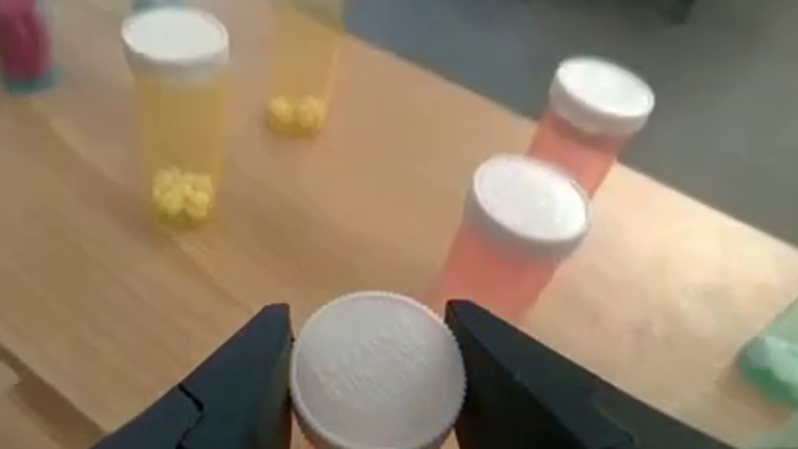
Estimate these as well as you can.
- breadth of the yellow bottle at x=176, y=44 (m): 0.02
- camera-to-yellow bottle at x=176, y=44 distance (m): 0.16
- 3D dist the pale red bottle at x=601, y=103 to the yellow bottle at x=176, y=44 (m): 0.11
